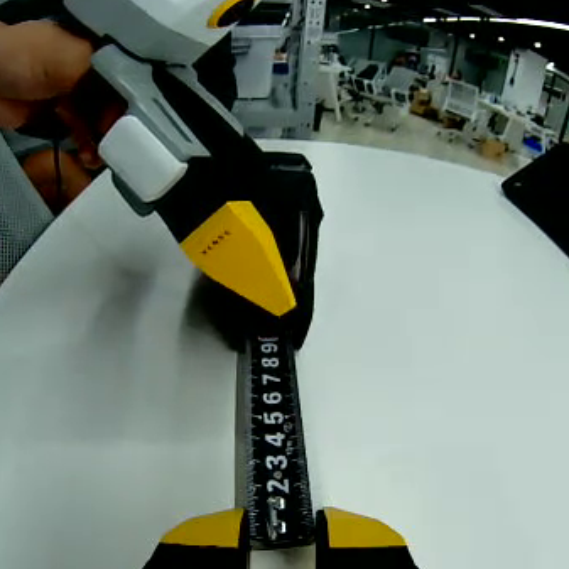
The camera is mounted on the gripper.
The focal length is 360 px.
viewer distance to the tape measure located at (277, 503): 11 cm
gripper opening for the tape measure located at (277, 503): 2 cm
